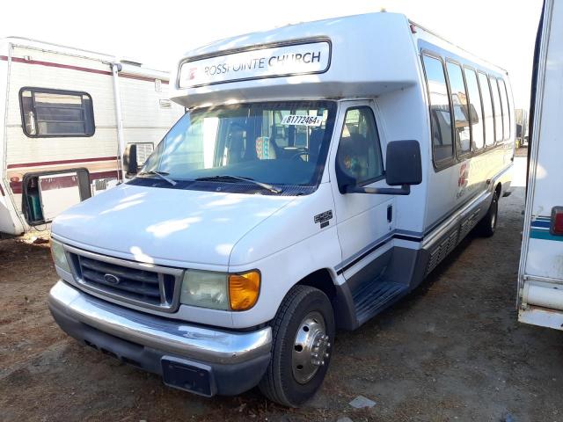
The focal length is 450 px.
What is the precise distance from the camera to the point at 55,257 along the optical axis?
11.2ft

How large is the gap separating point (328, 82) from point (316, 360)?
2023mm

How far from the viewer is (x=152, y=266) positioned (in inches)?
105

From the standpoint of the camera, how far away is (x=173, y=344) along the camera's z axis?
2623 millimetres

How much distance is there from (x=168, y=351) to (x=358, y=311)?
1.63 meters

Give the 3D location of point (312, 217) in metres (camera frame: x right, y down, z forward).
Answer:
(0.21, 0.04, 3.04)

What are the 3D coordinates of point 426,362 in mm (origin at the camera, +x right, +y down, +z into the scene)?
(1202, 1260, 3777)

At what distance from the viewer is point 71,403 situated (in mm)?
3295

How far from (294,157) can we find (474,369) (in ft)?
7.33

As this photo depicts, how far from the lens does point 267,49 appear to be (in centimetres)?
371

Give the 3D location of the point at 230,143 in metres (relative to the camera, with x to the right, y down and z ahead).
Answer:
(-0.42, -0.56, 3.78)

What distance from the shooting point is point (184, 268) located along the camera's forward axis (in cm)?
259

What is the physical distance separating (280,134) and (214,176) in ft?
2.00

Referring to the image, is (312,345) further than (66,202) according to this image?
No

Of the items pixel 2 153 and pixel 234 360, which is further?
pixel 2 153

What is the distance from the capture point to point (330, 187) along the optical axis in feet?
10.7

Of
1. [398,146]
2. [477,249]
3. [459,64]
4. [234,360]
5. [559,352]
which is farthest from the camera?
[477,249]

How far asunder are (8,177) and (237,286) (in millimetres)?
5188

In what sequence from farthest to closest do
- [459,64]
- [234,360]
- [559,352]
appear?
[459,64] → [559,352] → [234,360]

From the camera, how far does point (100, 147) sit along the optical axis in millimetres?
7703

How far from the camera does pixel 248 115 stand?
12.5ft

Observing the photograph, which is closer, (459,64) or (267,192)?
(267,192)

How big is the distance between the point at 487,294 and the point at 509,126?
4327mm
